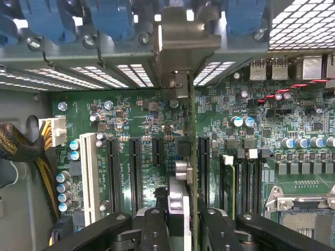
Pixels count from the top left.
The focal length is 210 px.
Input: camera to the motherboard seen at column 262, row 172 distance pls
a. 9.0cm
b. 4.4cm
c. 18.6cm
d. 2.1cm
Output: c
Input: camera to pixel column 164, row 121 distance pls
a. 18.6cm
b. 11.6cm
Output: a
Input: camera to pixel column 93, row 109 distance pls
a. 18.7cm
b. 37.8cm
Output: a
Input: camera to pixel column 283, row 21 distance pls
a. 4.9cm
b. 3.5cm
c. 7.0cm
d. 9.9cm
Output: d
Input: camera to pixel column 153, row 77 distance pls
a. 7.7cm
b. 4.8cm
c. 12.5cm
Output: c
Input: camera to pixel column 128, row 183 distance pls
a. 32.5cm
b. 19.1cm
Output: b
